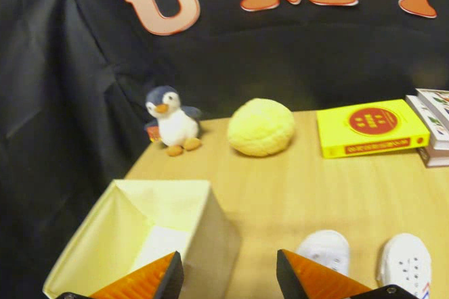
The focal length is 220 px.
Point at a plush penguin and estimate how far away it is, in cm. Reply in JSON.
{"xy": [174, 122], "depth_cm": 60.4}
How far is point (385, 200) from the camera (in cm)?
32.7
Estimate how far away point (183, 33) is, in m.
0.643
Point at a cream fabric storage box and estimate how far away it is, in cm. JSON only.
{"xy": [197, 230], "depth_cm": 22.8}
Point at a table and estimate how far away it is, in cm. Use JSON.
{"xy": [360, 196], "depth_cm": 35.6}
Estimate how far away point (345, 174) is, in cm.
40.6
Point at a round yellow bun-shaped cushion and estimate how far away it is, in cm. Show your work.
Location: (261, 127)
Endpoints: (227, 124), (295, 131)
Apparent span = √((295 − 227)² + (131 − 124)²) = 68 px
Physical span ≈ 15.6 cm
Depth = focal length × physical span / apparent span = 220 × 15.6 / 68 = 50.5 cm
